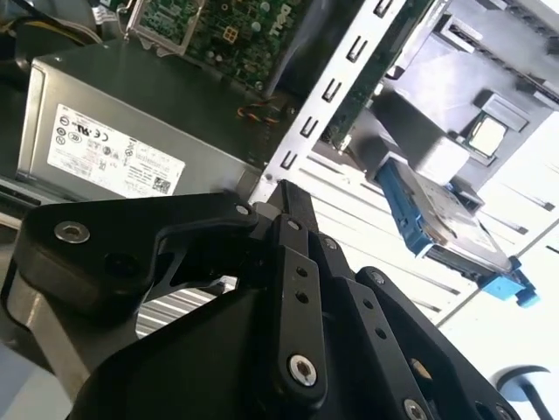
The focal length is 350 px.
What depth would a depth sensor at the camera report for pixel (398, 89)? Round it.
33 cm
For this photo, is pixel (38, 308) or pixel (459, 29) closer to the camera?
Pixel (38, 308)
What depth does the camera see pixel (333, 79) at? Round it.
17 cm
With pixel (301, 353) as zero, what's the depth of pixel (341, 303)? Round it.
3 cm
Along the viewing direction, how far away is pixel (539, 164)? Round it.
38 cm
